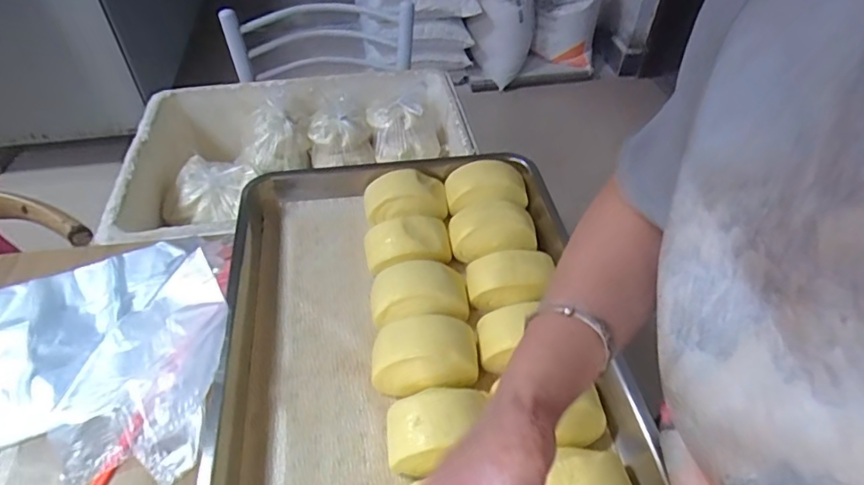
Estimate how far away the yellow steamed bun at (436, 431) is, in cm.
48.7
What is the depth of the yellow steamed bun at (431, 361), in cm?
53.2
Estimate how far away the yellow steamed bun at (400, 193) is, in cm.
69.3
